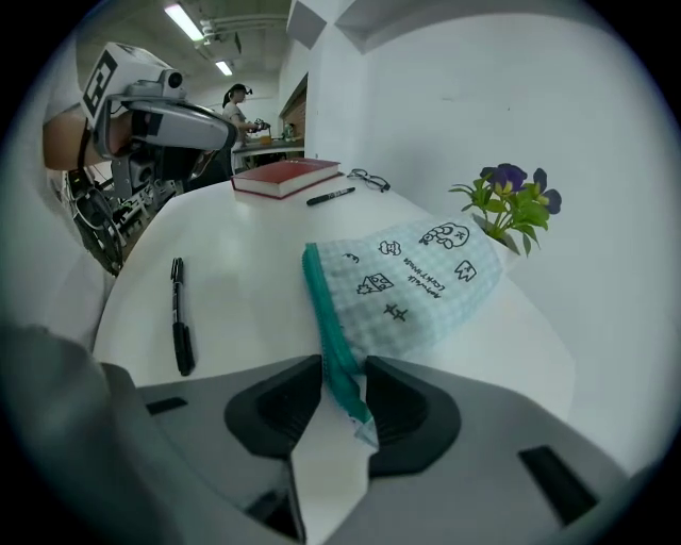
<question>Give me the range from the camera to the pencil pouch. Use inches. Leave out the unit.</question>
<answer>4.9</answer>
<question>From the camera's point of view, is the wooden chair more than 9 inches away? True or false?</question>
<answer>Not in this picture.</answer>
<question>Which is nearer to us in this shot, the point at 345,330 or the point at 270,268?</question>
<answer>point at 345,330</answer>
